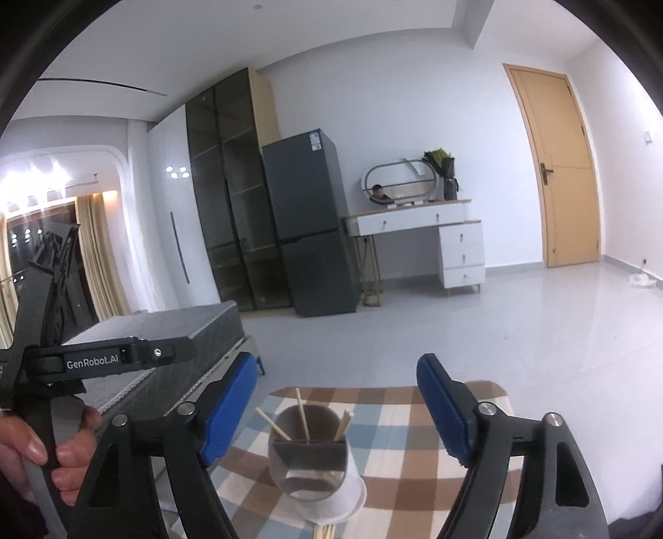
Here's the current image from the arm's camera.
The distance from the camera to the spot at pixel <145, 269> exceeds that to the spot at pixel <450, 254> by 0.4 metres.
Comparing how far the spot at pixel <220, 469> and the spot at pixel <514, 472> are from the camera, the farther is the spot at pixel <220, 469>.
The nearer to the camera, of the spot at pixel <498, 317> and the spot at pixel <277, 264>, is the spot at pixel <498, 317>.
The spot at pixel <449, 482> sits 0.3 metres from the camera.
